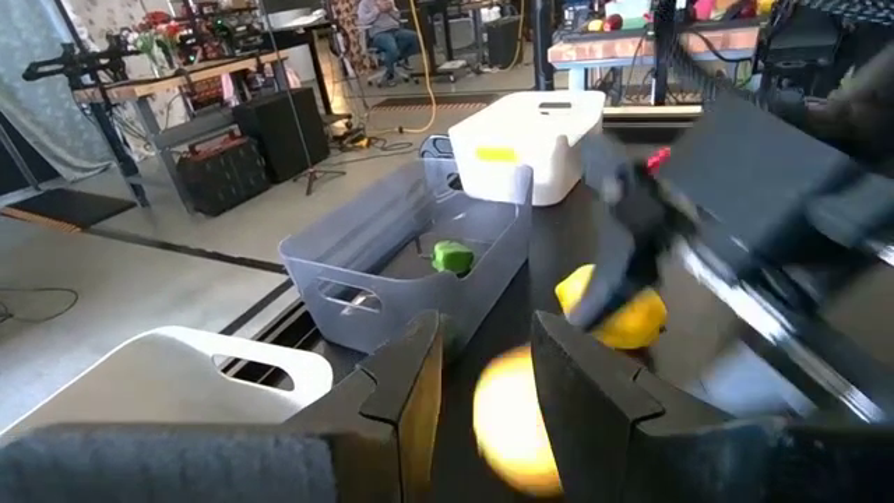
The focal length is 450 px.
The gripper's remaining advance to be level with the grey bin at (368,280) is six inches.
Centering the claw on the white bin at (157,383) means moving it seven inches left and four inches down.
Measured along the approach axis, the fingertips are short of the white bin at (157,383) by five inches.
